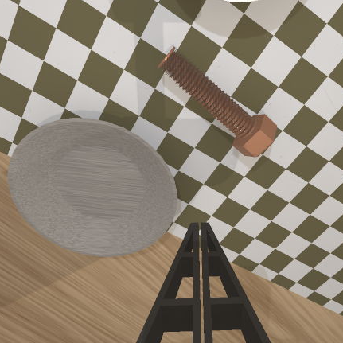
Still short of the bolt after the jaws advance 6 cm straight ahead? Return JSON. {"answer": true}
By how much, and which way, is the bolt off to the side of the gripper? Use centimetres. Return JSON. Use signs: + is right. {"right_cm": 1.8}
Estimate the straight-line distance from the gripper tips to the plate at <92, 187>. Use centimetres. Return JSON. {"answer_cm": 16.9}
